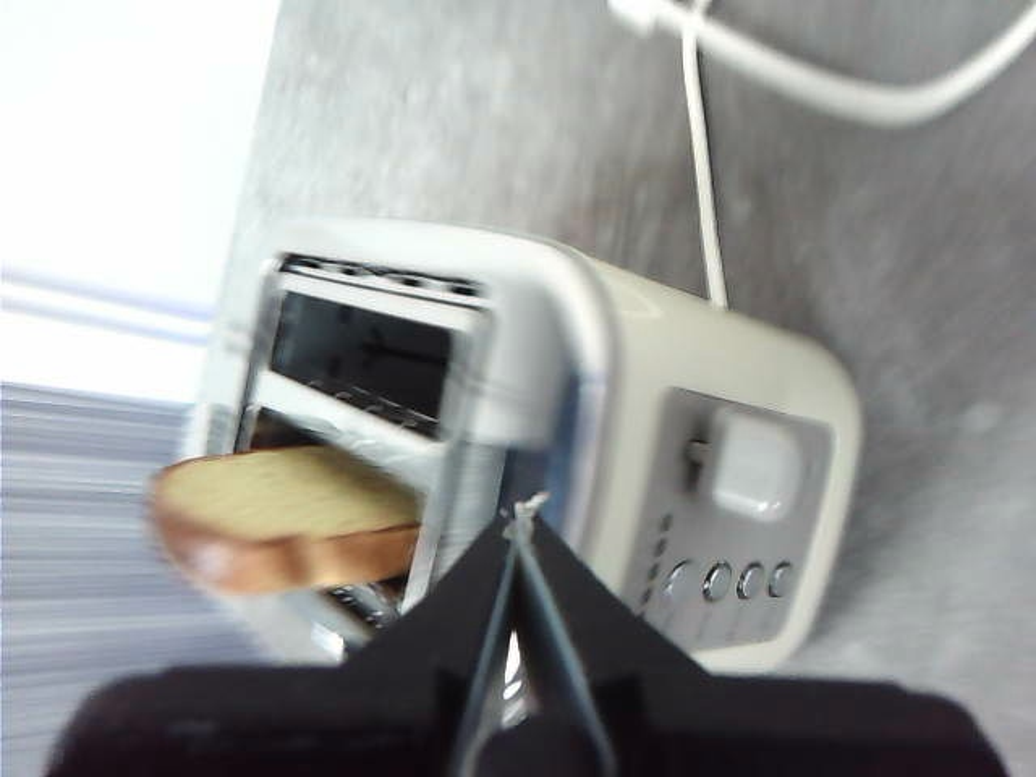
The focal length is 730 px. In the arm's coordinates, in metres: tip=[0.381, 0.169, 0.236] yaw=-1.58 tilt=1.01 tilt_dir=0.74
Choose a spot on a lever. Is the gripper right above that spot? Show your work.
Lever: at (756, 462)
Where the gripper would land: (956, 578)
Error right in the image ≈ -0.002 m
Error up in the image ≈ 0.025 m
Image right, in the arm's axes = (cos(yaw), sin(yaw)) = (cos(-1.58), sin(-1.58)) = (-0.009, -1.000)
Image up, in the arm's axes = (-sin(yaw), cos(yaw)) = (1.000, -0.009)
Move = error right · image right + error up · image up = -0.002 · (-0.009, -1.000) + 0.025 · (1.000, -0.009) = (0.025, 0.002) m
Target = tip + move = (0.381, 0.169) + (0.025, 0.002) = (0.406, 0.171) m
Length of the move = √(0.025² + 0.002²) = 0.025 m
Lined up (within 0.02 m)? 0.025 ≥ 0.02, so no
